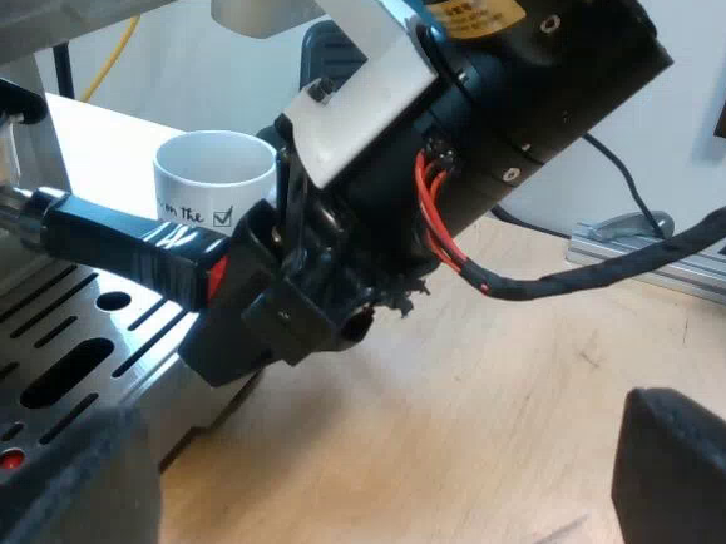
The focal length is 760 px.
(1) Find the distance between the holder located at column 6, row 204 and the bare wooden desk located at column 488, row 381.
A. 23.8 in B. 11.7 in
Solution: B.
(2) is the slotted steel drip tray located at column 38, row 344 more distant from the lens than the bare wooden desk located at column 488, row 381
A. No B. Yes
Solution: A.
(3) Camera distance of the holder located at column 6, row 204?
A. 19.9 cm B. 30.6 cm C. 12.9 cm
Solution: B.
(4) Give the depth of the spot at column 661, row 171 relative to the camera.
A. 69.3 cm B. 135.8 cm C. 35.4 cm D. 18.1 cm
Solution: B.
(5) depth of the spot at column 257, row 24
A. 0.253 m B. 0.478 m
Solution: A.
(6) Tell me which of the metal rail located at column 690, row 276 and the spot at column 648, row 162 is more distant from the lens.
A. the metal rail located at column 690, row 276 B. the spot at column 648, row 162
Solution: B.
